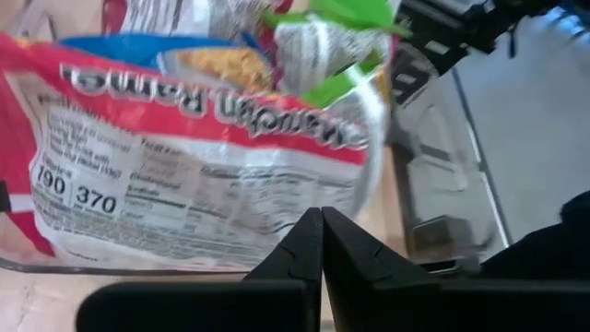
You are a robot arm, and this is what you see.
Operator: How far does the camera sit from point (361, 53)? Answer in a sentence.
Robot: Its depth is about 195 millimetres.
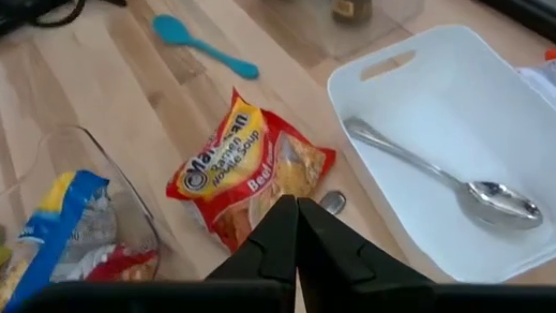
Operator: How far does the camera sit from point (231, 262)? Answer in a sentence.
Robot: Its depth is about 65 millimetres.
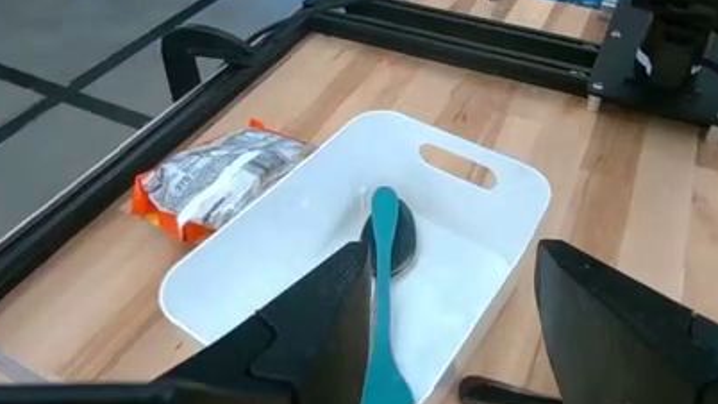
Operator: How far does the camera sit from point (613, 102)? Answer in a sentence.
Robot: Its depth is about 518 millimetres.
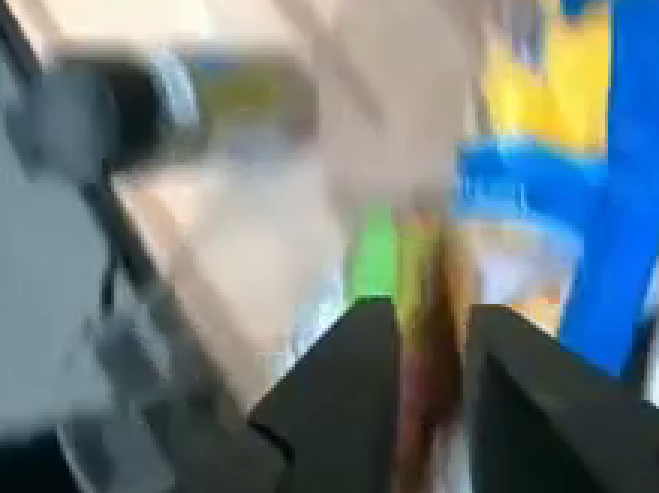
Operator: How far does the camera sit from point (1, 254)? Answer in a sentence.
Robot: Its depth is about 1885 millimetres.
